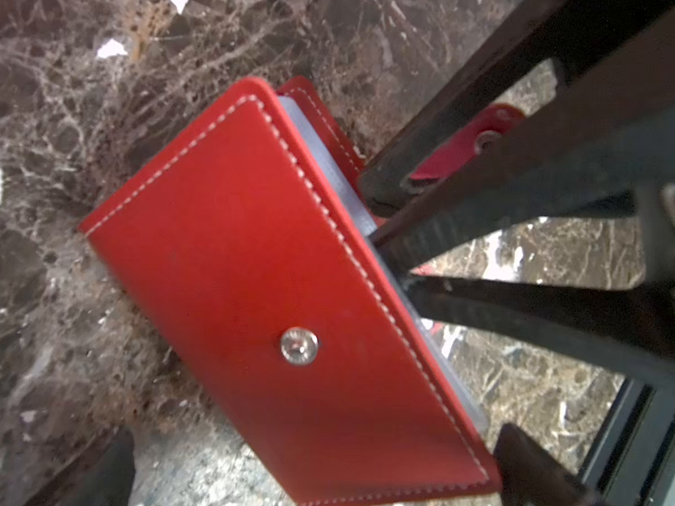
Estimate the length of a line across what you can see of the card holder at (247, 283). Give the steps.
Physical span ≈ 10.5 cm
Edge pixels: (178, 136), (458, 497)
Span in pixels = √((458 - 178)² + (497 - 136)²) = 457 px
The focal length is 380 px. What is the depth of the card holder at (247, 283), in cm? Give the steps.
Depth = focal length × physical span / span in pixels = 380 × 10.5 / 457 = 8.7 cm
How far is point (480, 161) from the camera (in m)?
0.069
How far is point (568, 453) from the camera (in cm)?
17.8
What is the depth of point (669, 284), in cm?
6.5
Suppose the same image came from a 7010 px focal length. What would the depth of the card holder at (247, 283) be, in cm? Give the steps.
Depth = focal length × physical span / span in pixels = 7010 × 10.5 / 457 = 161.1 cm
